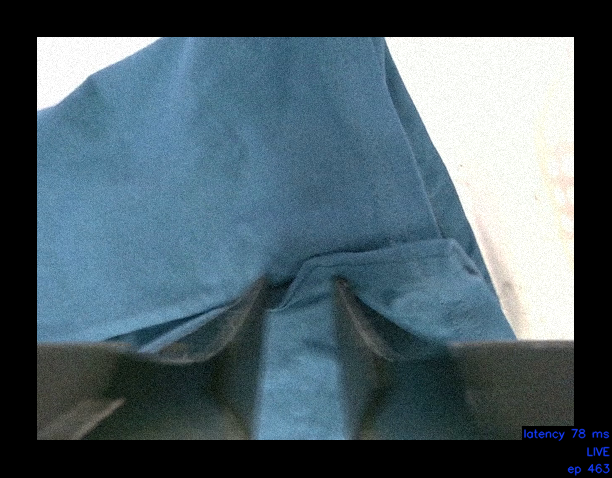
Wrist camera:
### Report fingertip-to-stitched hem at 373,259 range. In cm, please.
Approximately 3.5 cm

